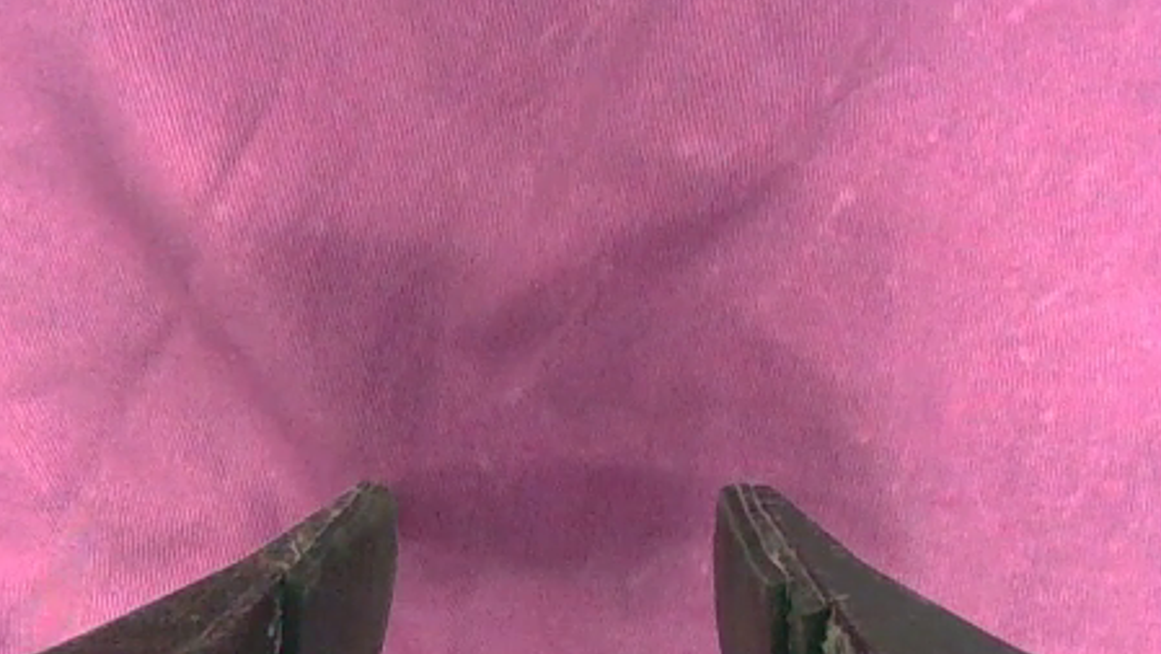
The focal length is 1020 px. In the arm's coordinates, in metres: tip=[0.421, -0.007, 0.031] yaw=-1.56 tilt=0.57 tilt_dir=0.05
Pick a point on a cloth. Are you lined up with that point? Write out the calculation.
Cloth: pixel (554, 143)
Going straight down, the gripper lands at: (556, 463)
Gap right in the image ≈ 0.000 m
Gap up in the image ≈ 0.050 m
Image right, in the arm's axes = (cos(yaw), sin(yaw)) = (cos(-1.56), sin(-1.56)) = (0.011, -1.000)
Image up, in the arm's axes = (-sin(yaw), cos(yaw)) = (1.000, 0.011)
Move = gap right × image right + gap up × image up = 0.000 × (0.011, -1.000) + 0.050 × (1.000, 0.011) = (0.050, 0.001) m
Goal = tip + move = (0.421, -0.007) + (0.050, 0.001) = (0.471, -0.006) m
Distance to move = √(0.050² + 0.001²) = 0.050 m
Lined up (within 0.02 m)? 0.050 ≥ 0.02, so no
